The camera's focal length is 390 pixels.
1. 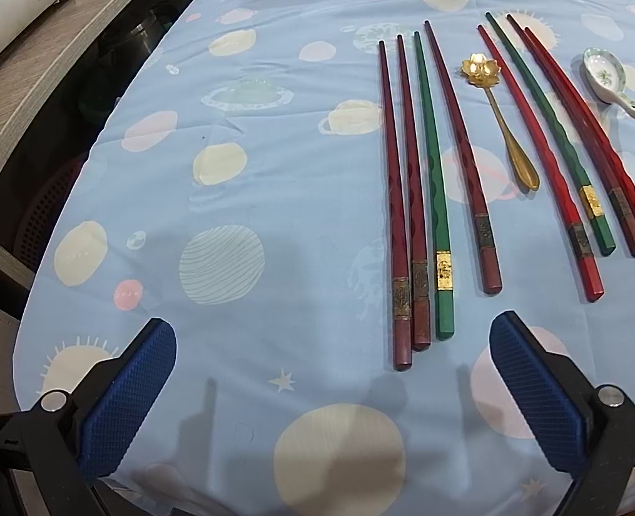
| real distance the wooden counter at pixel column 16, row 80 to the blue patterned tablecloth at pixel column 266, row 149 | 258 mm. |
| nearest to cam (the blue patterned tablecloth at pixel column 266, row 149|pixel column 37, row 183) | The blue patterned tablecloth at pixel column 266, row 149. |
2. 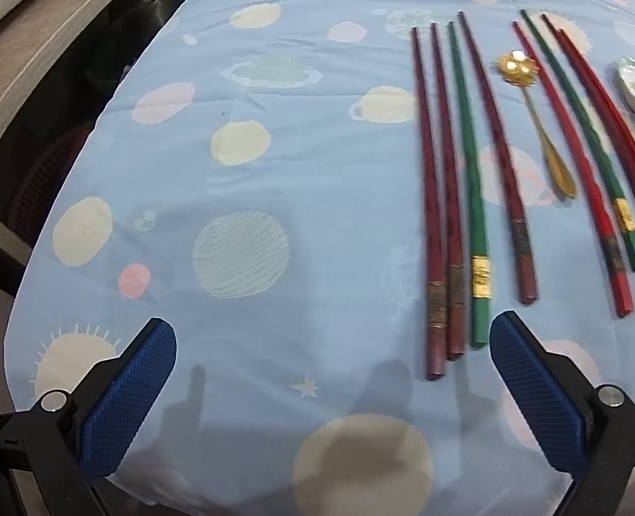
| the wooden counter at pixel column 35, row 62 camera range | 192 mm. |
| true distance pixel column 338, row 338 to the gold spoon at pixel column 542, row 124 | 168 mm. |
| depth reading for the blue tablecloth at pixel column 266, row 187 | 193 mm. |
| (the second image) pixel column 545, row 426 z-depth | 76 mm. |
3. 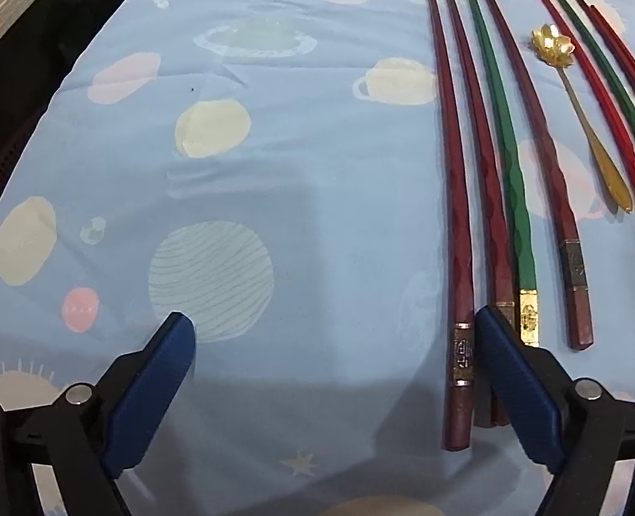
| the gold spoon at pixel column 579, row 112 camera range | 145 mm. |
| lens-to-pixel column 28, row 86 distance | 451 mm. |
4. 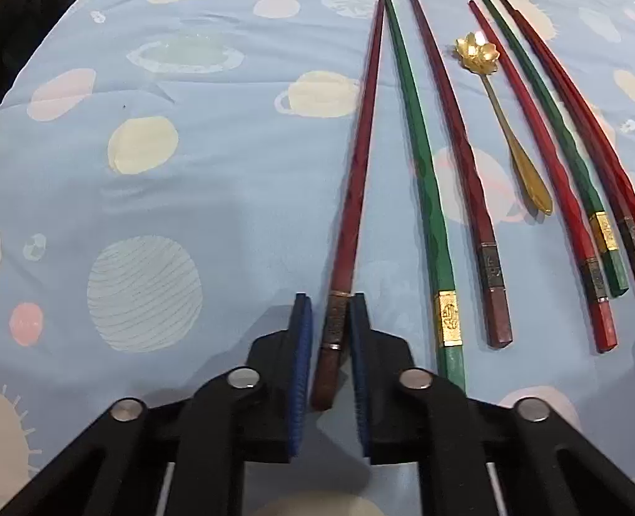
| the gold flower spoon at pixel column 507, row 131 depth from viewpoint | 166 mm. |
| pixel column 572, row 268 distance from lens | 138 mm. |
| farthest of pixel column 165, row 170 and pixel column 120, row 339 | Pixel column 165, row 170. |
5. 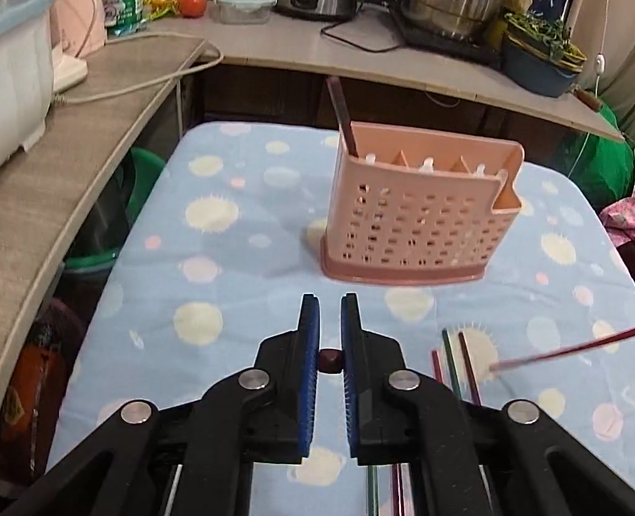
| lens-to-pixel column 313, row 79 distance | 799 mm. |
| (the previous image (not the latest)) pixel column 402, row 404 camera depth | 80 mm. |
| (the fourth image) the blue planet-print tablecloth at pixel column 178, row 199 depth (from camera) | 147 mm. |
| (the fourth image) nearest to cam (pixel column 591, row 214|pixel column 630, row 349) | Pixel column 630, row 349. |
